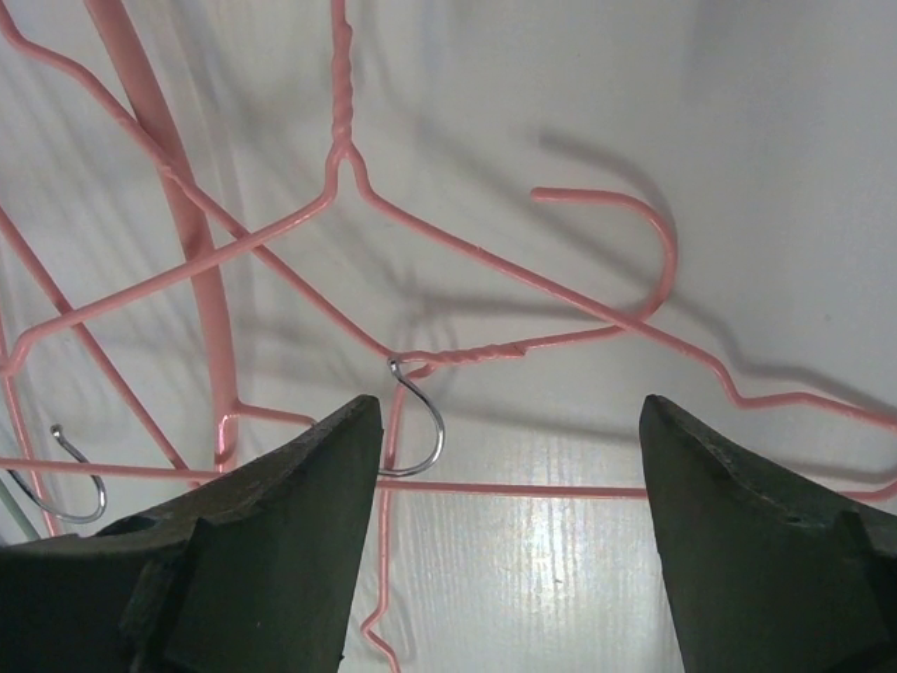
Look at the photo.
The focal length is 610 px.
how far do the fingers have to go forward to get to the curved metal hook at (67, 518)
1) 6.9 centimetres
2) 11.2 centimetres
3) 18.2 centimetres
4) 4.2 centimetres
4) 4.2 centimetres
do i go right to grab the curved metal hook at (67, 518)?
1) No
2) Yes
1) No
